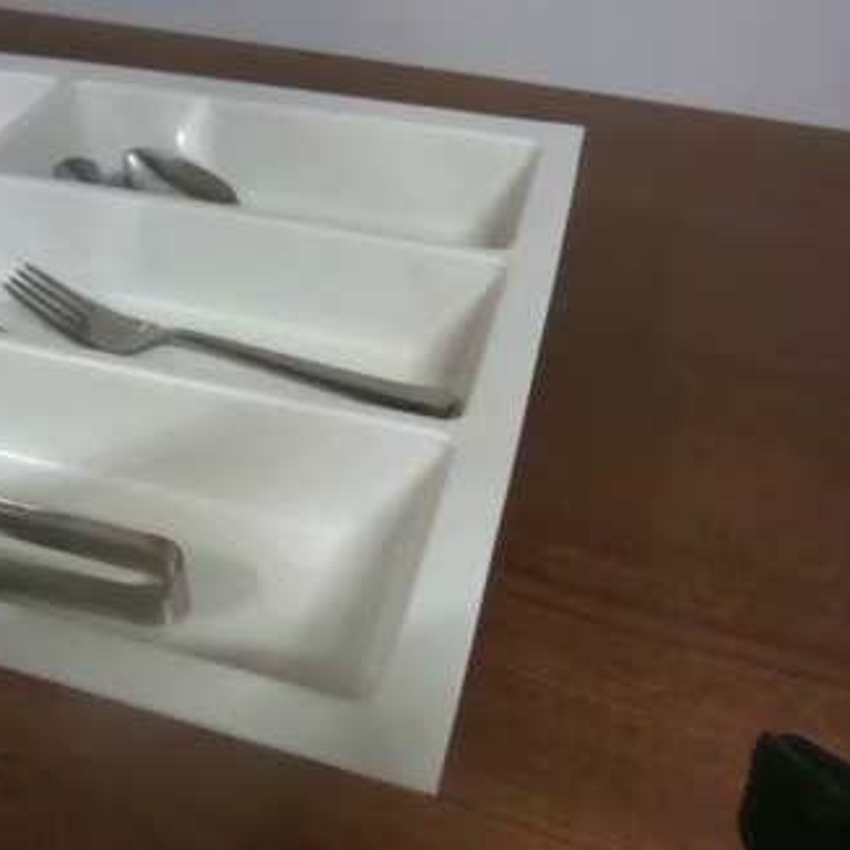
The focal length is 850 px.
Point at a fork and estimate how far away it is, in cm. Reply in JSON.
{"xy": [94, 326], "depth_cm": 35.1}
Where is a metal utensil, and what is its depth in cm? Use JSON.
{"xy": [165, 172], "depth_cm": 41.0}
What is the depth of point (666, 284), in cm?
39.5
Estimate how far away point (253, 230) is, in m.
0.34
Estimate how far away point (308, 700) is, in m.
0.19
